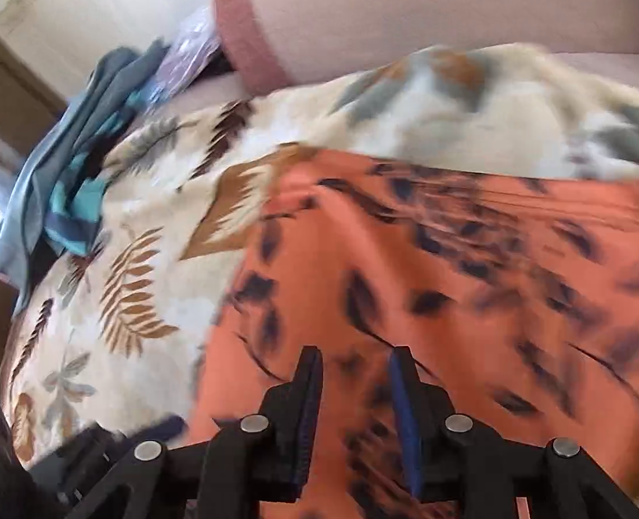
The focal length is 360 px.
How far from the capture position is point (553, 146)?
197 mm

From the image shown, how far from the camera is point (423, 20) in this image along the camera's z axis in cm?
30.1

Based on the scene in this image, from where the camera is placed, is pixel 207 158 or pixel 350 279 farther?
pixel 207 158

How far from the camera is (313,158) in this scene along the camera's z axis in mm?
251

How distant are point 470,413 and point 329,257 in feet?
0.40

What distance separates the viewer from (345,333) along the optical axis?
0.607 feet

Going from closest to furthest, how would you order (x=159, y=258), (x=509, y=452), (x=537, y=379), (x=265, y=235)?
(x=509, y=452), (x=537, y=379), (x=265, y=235), (x=159, y=258)

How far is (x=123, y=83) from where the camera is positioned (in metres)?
0.53

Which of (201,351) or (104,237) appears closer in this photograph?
(201,351)

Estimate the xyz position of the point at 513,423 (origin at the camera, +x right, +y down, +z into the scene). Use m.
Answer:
(0.082, 0.071, 0.125)

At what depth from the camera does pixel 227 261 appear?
0.31 metres

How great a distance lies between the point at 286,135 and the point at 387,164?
152 mm

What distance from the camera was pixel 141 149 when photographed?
0.45 m

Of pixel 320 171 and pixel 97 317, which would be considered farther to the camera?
pixel 97 317

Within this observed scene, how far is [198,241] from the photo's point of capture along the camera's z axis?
33.9cm

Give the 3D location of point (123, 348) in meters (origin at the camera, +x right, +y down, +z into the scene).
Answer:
(-0.206, 0.091, 0.323)

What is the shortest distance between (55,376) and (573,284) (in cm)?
55.4

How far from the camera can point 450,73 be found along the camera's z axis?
0.23m

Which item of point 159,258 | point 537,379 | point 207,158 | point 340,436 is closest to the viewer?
point 537,379

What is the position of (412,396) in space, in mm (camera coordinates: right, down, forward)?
(24, 37, 87)

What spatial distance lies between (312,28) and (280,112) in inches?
4.47

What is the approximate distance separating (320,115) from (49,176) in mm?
458

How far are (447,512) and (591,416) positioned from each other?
0.250ft
